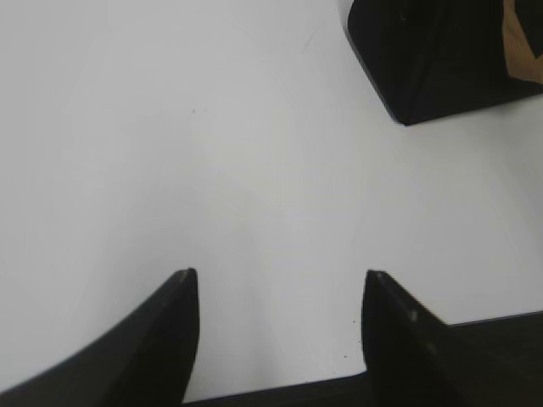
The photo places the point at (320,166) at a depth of 38.8 centimeters.
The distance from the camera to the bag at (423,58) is 35.7 centimeters.
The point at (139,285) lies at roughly 32.7 centimeters from the camera.
